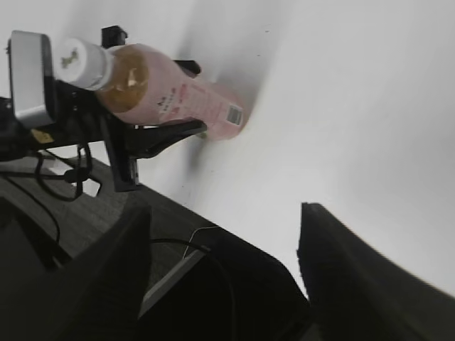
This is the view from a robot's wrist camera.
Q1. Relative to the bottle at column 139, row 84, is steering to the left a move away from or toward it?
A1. toward

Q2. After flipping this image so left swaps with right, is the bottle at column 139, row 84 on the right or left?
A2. right

